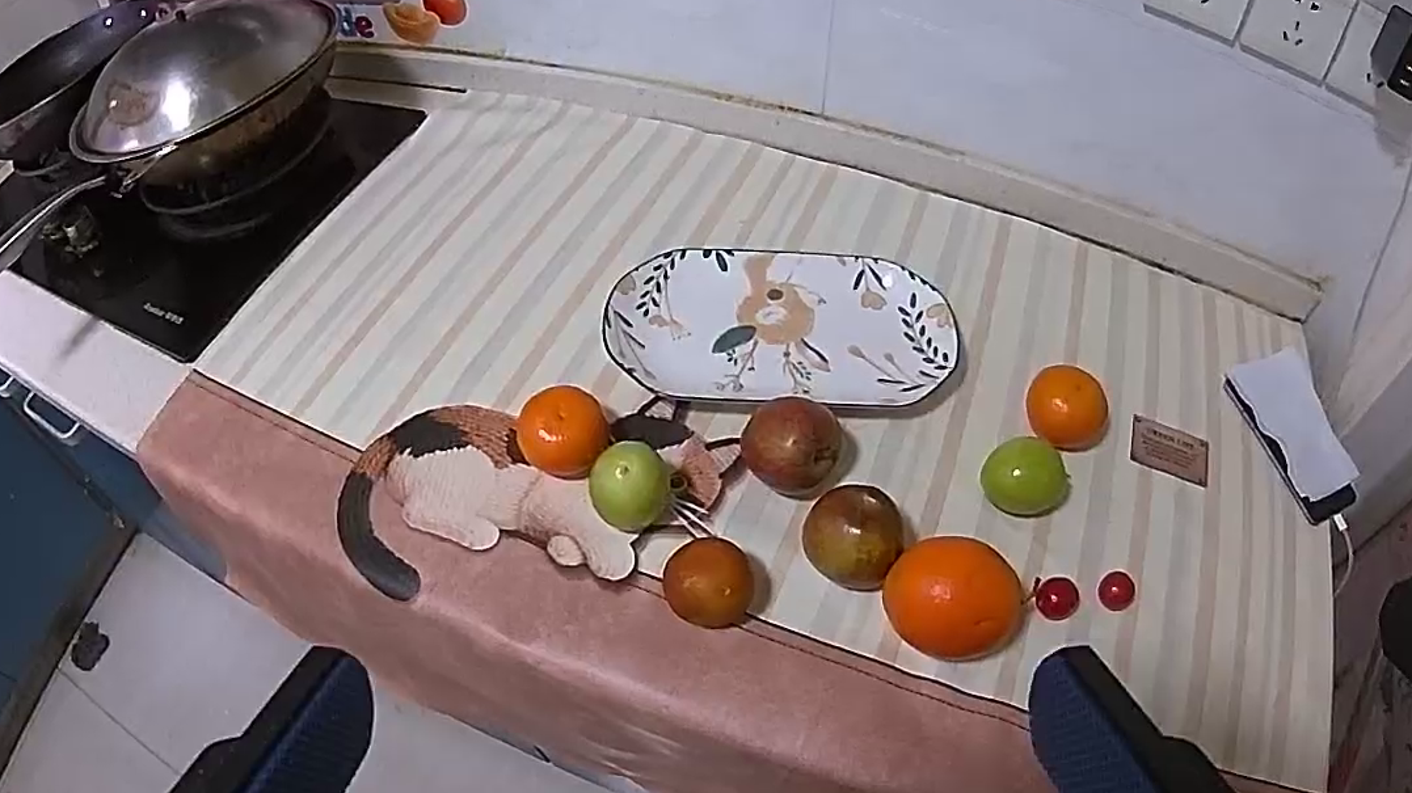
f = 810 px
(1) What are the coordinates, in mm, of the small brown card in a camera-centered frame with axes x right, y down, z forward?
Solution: (392, 30, 577)
